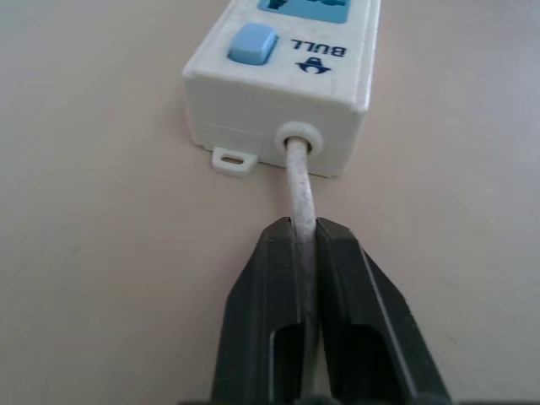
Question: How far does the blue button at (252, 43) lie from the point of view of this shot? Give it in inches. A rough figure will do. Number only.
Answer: 4

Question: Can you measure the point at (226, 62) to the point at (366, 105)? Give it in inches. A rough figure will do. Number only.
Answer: 2

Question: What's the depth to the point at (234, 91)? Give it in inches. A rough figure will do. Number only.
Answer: 4

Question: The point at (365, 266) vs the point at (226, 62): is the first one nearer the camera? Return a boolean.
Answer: True

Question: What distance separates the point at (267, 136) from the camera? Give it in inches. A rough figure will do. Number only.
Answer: 4

